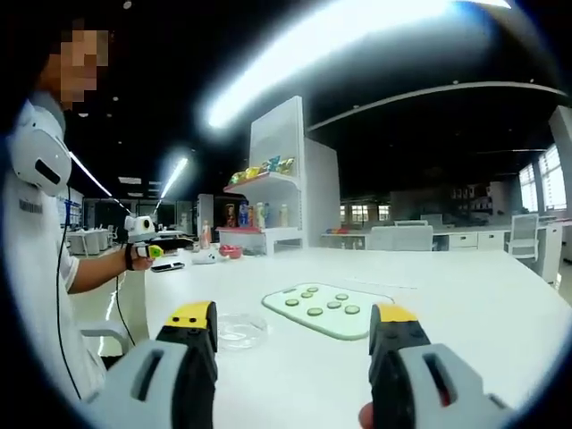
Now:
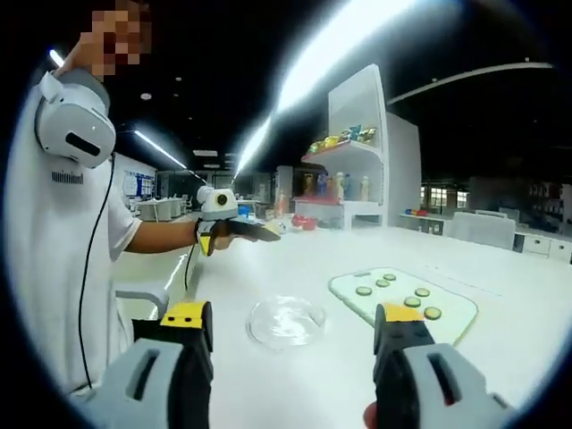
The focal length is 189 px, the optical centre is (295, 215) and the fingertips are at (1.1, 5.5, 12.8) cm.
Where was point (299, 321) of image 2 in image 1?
[242, 329]
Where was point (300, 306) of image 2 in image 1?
[240, 318]
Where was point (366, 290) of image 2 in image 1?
[294, 301]
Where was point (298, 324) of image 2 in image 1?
[242, 331]
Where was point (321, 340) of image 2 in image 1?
[266, 342]
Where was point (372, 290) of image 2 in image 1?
[298, 301]
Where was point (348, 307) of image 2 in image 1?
[281, 315]
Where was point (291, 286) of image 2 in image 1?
[228, 305]
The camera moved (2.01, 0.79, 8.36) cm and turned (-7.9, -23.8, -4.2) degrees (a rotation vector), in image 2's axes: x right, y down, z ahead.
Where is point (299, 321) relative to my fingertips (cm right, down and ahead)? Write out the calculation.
Same point in image 1: (242, 329)
Lens distortion: too large to triangulate
Depth ~ 24.4 cm
Right of the camera ~ 0.5 cm
Down from the camera ~ 15.5 cm
Offset = (right, down, depth) - fingertips = (0.5, 15.5, 24.4) - (1.1, 5.5, 12.8) = (-0.6, 10.0, 11.6) cm
Between the fingers? no
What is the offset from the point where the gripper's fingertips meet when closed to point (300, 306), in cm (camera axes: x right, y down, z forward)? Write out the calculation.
Same point in image 1: (240, 318)
Lens distortion: too large to triangulate
Depth ~ 28.8 cm
Right of the camera ~ 0.8 cm
Down from the camera ~ 15.1 cm
Offset = (right, down, depth) - fingertips = (0.8, 15.1, 28.8) - (1.1, 5.5, 12.8) = (-0.3, 9.6, 16.0) cm
Between the fingers? no
